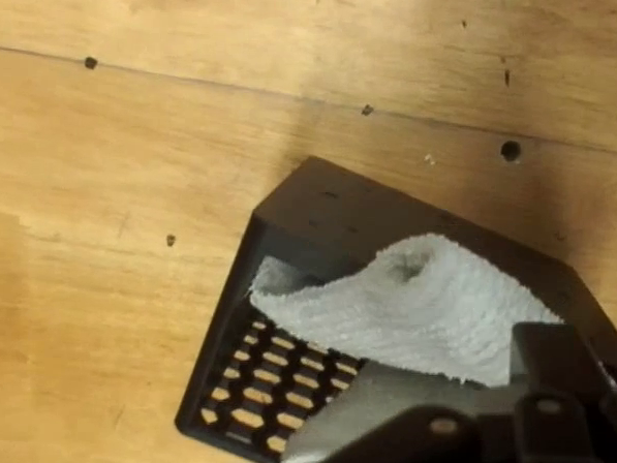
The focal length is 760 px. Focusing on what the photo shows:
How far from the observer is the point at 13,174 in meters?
0.385

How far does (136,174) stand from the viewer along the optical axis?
0.376m

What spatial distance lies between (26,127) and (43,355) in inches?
4.50

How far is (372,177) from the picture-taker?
14.13 inches

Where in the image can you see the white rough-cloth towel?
(412, 313)

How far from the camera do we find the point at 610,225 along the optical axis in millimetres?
347

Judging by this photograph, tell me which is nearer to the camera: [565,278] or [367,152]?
[565,278]

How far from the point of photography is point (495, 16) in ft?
1.096

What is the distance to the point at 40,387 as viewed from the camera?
40.9 cm

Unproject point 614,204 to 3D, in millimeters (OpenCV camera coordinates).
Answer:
(144, -13, 344)

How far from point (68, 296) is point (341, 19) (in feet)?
0.626

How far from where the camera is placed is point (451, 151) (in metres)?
0.350

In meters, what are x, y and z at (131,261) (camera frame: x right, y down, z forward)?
(-0.085, 0.015, 0.386)

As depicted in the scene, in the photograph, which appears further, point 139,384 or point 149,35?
point 139,384

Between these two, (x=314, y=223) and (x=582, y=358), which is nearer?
(x=582, y=358)

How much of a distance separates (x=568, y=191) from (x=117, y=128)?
0.214m

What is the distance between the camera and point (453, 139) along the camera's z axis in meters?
0.349

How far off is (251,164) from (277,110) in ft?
0.094
